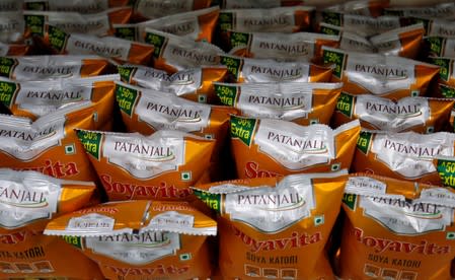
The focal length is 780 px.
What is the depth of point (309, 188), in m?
0.710
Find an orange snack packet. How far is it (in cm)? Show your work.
Pixel: (148, 162)
Opposite edges: (90, 159), (209, 165)
Apparent size = sqrt((209 - 90)^2 + (165 - 159)^2) = 119 px
Real size ≈ 11.5 cm
Depth = focal length * real size / apparent size = 780 * 11.5 / 119 = 75.4 cm
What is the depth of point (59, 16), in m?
0.930
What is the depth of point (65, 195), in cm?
72.7
